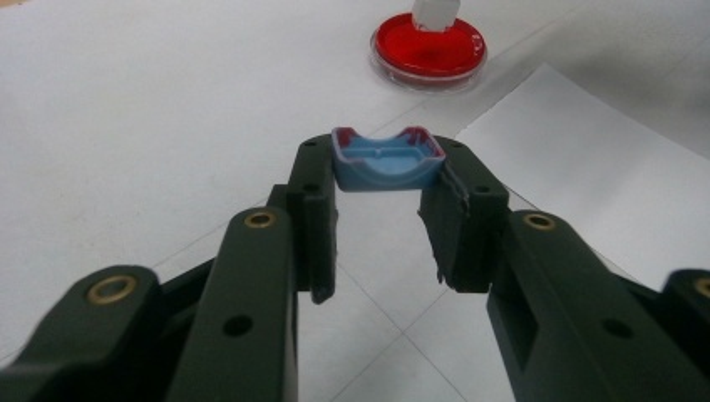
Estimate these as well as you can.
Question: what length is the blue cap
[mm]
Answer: 31 millimetres.

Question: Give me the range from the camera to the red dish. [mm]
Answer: 249 millimetres.

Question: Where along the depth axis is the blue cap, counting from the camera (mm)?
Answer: 108 millimetres.

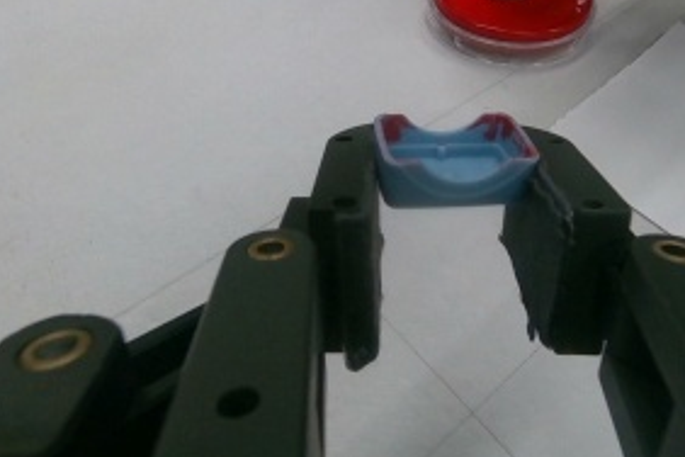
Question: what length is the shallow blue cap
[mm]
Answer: 30 millimetres.

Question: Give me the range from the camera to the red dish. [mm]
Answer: 247 millimetres.

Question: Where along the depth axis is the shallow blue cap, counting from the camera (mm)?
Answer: 104 millimetres.

